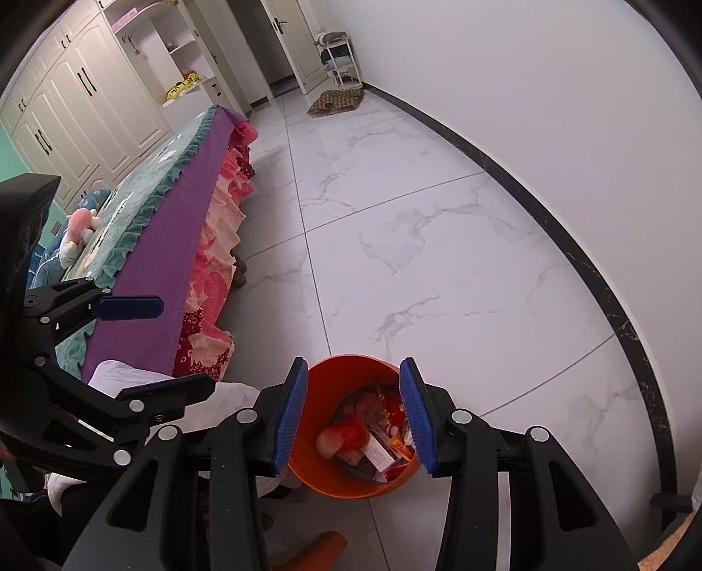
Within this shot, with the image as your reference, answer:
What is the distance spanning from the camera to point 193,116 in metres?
1.537

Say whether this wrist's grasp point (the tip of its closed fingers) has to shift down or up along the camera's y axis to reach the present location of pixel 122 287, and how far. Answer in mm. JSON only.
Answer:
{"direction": "up", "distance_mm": 55}

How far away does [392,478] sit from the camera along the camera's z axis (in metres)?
0.477

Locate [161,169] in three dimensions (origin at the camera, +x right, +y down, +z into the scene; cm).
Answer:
(-54.6, -37.2, 57.8)

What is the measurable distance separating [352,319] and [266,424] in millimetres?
680

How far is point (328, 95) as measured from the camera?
68.32 inches

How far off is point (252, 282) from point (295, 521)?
800 millimetres

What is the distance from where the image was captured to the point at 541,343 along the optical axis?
0.563 m

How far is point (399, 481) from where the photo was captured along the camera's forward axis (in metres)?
0.315

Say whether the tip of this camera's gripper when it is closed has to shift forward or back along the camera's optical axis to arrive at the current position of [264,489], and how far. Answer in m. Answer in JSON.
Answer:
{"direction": "forward", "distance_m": 0.192}

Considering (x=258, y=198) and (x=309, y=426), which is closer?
(x=309, y=426)

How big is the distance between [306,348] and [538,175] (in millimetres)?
905

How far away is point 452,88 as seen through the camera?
32.68 inches

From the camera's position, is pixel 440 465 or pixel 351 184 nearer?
pixel 440 465

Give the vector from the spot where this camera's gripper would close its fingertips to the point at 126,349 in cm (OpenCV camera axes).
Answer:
(-35.4, 4.4, 18.5)

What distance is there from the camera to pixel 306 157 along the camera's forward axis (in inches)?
54.19

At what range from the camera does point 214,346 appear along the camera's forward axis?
553 millimetres

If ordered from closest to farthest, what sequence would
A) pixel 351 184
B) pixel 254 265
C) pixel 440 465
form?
pixel 440 465 < pixel 254 265 < pixel 351 184

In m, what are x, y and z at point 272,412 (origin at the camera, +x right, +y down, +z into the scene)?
(-0.027, 0.040, 0.086)

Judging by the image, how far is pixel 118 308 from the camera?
138 mm

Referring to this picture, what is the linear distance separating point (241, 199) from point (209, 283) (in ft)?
1.789

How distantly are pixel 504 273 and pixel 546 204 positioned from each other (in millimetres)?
303

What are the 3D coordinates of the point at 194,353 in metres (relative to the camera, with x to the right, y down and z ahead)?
(-0.327, 0.117, 0.495)

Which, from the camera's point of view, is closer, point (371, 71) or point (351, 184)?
point (351, 184)

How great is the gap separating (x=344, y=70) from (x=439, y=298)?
8.269 feet

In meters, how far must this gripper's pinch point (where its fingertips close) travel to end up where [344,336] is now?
0.613

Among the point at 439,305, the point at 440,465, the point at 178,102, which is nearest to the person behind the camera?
the point at 440,465
